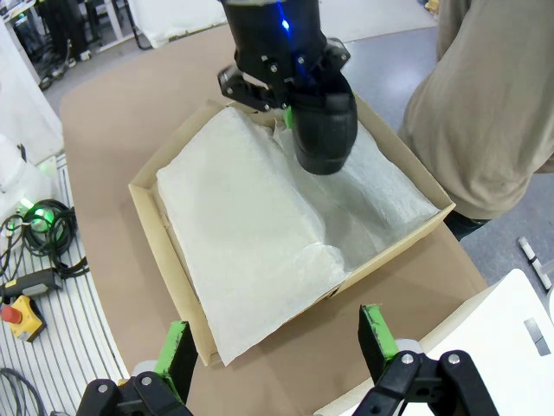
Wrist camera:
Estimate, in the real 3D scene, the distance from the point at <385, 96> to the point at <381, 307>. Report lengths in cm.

195.2

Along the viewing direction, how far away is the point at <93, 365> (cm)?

51.4

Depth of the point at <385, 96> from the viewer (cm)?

203.6

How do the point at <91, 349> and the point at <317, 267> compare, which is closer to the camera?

point at <317, 267>

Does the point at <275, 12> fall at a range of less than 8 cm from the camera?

No

